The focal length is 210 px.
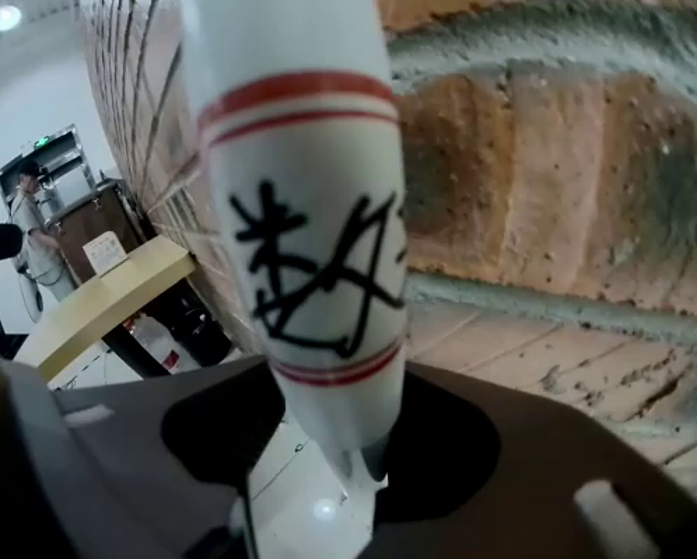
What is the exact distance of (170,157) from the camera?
13.0cm

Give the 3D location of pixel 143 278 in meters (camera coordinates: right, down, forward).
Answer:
(-0.351, 0.008, 0.271)

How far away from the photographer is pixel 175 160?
0.12 m

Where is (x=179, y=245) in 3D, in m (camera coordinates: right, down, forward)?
(-0.368, -0.065, 0.376)

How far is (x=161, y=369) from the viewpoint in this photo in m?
0.51

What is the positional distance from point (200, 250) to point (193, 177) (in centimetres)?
15.4

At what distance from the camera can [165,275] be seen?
0.931ft

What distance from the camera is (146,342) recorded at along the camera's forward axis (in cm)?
71.7

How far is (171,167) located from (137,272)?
0.32 m

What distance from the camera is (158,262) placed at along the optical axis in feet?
1.04

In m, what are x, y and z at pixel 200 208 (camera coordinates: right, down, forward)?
(-0.125, -0.058, 0.147)

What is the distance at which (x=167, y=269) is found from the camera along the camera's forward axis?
11.13 inches

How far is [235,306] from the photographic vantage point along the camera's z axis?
1.008 feet

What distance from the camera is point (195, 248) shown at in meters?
0.27
